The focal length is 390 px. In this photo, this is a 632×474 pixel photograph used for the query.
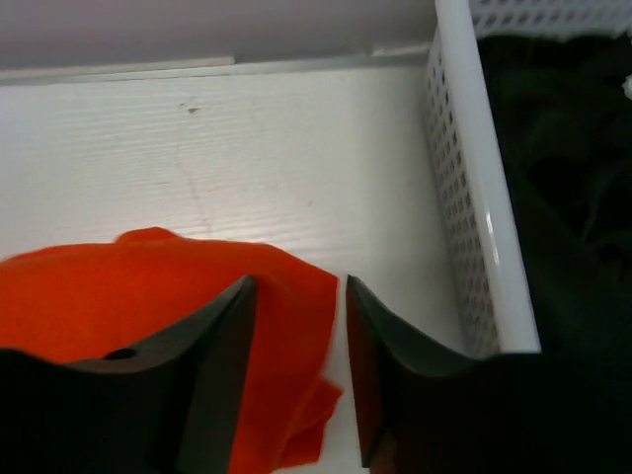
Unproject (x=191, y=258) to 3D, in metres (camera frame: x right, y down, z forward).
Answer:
(-0.055, 0.007, 0.169)

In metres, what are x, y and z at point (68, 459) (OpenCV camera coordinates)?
(-0.027, 0.024, 0.042)

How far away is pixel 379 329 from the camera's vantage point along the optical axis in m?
0.093

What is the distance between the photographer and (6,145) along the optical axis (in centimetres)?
21.4

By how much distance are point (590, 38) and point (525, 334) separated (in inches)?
7.76

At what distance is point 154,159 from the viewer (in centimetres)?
22.6

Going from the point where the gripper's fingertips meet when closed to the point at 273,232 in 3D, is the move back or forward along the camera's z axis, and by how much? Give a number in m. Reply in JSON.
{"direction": "forward", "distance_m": 0.082}

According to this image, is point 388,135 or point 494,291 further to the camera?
point 388,135

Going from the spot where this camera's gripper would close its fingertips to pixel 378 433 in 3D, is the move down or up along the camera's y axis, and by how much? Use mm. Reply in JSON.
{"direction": "down", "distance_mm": 19}

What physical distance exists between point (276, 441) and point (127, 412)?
0.140m

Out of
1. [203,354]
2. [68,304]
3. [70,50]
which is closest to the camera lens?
[203,354]

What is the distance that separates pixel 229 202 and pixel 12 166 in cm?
12.1

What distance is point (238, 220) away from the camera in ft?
0.752

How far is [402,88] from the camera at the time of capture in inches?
10.04

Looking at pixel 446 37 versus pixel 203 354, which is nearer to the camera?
pixel 203 354

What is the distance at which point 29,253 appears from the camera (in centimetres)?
20.5

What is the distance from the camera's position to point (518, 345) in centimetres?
13.7

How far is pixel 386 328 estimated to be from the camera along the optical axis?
0.308 feet

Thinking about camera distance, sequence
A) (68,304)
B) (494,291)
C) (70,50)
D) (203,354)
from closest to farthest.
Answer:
(203,354)
(494,291)
(68,304)
(70,50)

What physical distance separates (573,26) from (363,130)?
0.133 m

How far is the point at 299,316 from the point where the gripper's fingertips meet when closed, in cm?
3.3

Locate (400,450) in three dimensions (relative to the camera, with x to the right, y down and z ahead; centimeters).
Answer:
(1.4, 3.4, 6.4)

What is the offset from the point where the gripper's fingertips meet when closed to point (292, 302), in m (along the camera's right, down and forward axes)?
(-0.004, 0.010, 0.026)

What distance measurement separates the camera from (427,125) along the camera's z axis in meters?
0.242

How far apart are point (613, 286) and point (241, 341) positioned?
0.541ft

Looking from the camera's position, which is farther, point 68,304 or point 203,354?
point 68,304

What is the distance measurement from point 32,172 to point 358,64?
0.679ft
